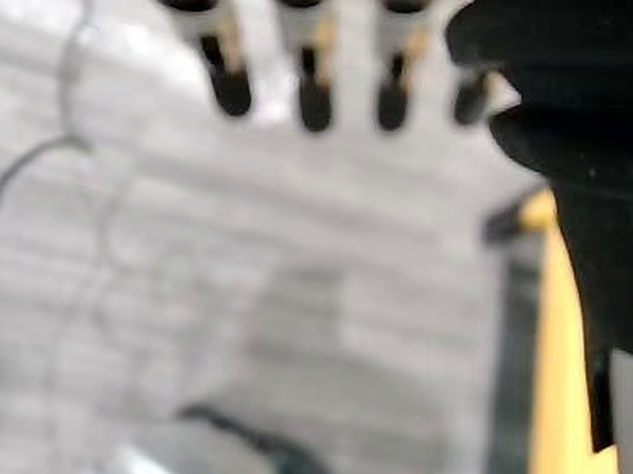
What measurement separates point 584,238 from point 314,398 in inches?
20.56

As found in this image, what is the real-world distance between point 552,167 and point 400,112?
0.124 m

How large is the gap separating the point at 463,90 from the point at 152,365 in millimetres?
474

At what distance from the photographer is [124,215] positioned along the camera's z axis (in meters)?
0.570

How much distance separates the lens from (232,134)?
2.066 ft

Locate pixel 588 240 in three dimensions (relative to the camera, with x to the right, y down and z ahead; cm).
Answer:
(4.4, 0.1, 8.1)

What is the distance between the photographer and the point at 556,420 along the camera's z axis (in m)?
0.468

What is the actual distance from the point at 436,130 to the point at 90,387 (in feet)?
1.737

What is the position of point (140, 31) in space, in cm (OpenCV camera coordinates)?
(-21.6, -25.5, 63.3)

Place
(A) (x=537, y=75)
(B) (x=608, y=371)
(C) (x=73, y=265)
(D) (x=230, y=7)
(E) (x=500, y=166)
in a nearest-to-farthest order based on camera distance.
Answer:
(A) (x=537, y=75), (B) (x=608, y=371), (D) (x=230, y=7), (C) (x=73, y=265), (E) (x=500, y=166)

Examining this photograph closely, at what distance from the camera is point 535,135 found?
74mm

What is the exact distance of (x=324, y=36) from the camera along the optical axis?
0.485 feet

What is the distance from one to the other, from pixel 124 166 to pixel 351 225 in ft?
0.906

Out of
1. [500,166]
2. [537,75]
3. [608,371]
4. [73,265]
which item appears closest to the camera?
[537,75]

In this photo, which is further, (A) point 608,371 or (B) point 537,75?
(A) point 608,371

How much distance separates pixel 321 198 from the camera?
63.7 cm

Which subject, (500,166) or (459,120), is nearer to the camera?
(459,120)

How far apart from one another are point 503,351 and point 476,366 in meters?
0.045

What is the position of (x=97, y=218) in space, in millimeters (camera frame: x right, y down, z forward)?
(-238, -20, 562)

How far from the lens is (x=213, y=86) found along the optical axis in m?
0.175

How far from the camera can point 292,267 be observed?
1.979 ft

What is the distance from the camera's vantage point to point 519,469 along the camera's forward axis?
1.997 feet
